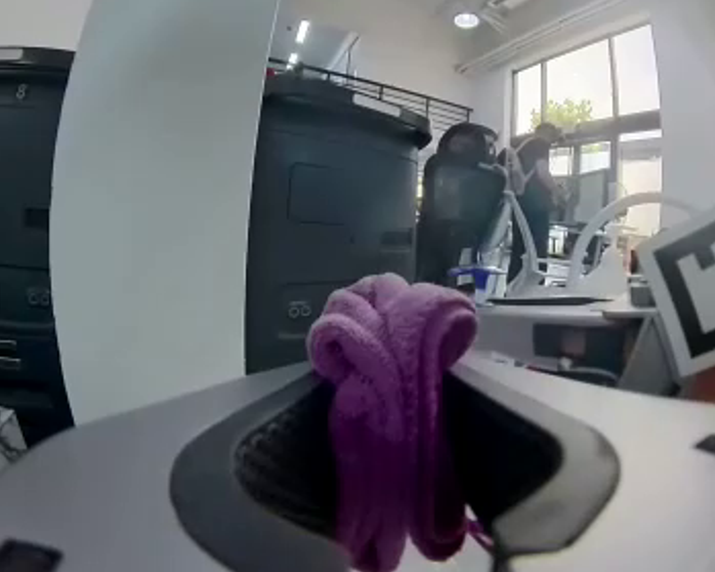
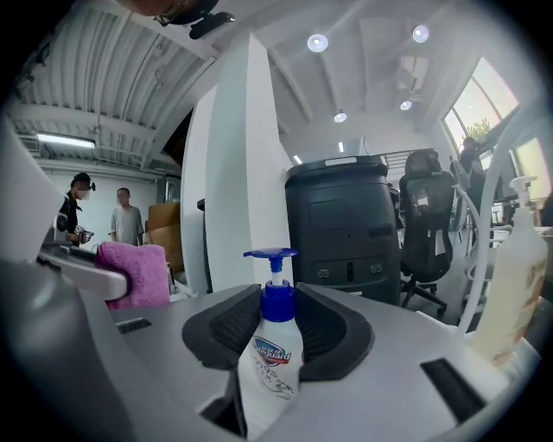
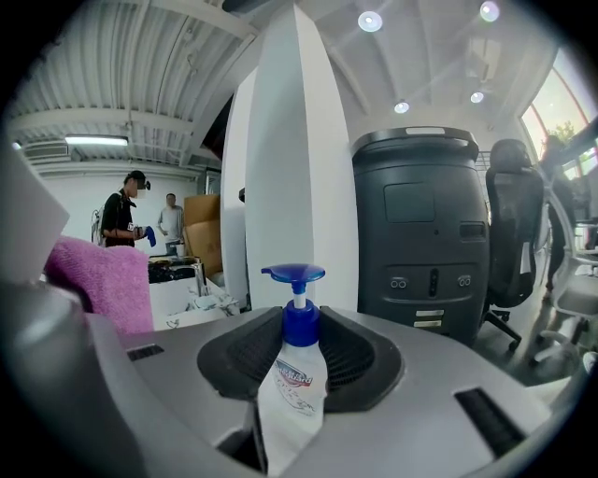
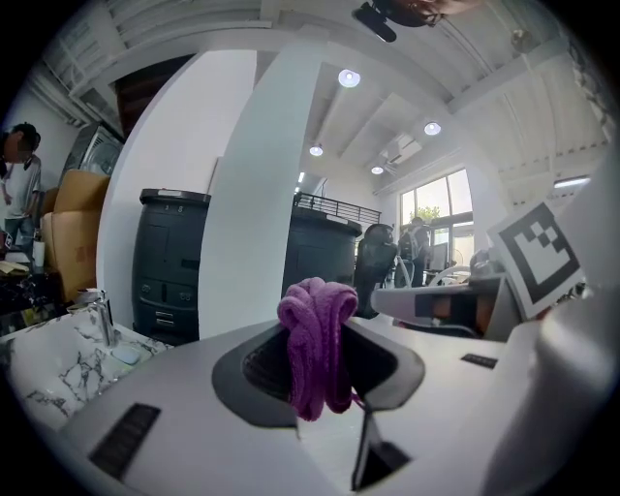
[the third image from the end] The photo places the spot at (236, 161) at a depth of thirty-six centimetres.
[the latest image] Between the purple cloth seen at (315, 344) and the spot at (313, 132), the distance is six hundred thirty-four centimetres.
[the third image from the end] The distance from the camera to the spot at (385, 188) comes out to forty-nine centimetres.
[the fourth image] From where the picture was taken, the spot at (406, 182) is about five hundred twenty-two centimetres away.
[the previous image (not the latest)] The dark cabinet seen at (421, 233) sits thirty-five centimetres from the camera.
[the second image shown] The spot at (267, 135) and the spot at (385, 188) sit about fifty-seven centimetres from each other.
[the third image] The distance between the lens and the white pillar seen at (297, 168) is twenty-three centimetres.
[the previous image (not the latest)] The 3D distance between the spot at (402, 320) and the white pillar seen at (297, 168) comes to fifty-four centimetres.
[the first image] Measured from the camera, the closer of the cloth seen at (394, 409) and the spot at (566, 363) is the cloth seen at (394, 409).
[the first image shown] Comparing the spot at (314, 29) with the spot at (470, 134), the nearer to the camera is the spot at (470, 134).
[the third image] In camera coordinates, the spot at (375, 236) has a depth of forty-two centimetres.
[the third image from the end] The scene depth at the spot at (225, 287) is thirty-eight centimetres.
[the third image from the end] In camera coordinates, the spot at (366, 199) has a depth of forty-nine centimetres.
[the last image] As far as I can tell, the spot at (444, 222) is four hundred two centimetres from the camera.
